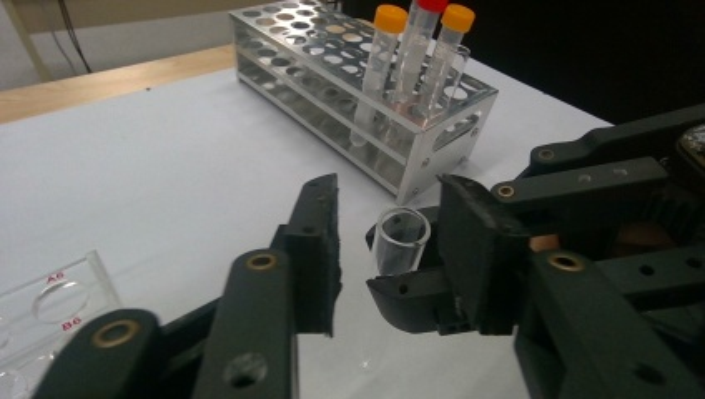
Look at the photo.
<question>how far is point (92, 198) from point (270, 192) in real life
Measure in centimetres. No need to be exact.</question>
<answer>13</answer>
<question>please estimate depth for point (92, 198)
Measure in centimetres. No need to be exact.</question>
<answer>26</answer>
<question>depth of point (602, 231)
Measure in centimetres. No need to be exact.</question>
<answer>12</answer>
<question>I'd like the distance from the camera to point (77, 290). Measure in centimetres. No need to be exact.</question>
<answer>14</answer>
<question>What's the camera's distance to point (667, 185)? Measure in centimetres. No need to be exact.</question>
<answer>11</answer>
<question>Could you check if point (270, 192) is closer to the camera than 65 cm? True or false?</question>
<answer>true</answer>
